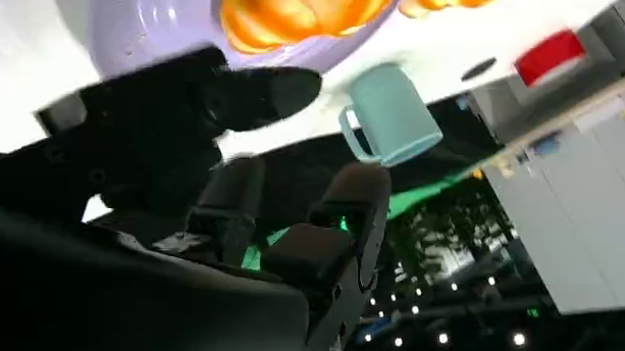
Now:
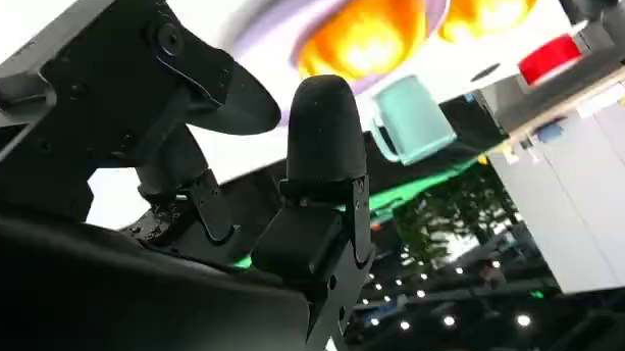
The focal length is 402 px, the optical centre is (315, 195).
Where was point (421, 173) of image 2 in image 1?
[410, 184]
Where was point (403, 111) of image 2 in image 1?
[379, 104]
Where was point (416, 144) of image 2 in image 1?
[395, 144]
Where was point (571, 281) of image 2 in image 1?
[568, 300]
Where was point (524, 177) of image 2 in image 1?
[520, 191]
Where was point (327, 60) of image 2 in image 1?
[256, 10]
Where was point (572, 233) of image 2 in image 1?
[569, 250]
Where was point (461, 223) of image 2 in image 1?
[456, 239]
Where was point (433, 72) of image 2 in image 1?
[418, 63]
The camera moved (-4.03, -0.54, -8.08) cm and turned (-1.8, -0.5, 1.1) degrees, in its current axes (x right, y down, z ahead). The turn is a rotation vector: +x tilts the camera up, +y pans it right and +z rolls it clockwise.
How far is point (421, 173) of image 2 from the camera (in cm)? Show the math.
Same point in image 1: (410, 184)
Lens distortion: small
Corrected for the turn = (410, 184) rotated by (1.8, 0.5, -1.1) degrees = (413, 169)
Shift in x = 413 − 421 = -8 px, too small to triangulate
Depth ≈ 107.6 cm
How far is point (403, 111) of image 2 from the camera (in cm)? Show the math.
Same point in image 1: (379, 104)
Lens distortion: small
Corrected for the turn = (379, 104) rotated by (1.8, 0.5, -1.1) degrees = (381, 89)
Shift in x = 381 − 403 = -22 px
Pixels from centre = 381 − 315 = 66 px
Depth = (focal length × move right − pixels from centre × move ahead) / shift = (402 × (-4.03) − 66 × (-8.08)) / (-22) = (-1620.06 − (-533.28)) / (-22) = -1086.78 / (-22) = 49.4 cm
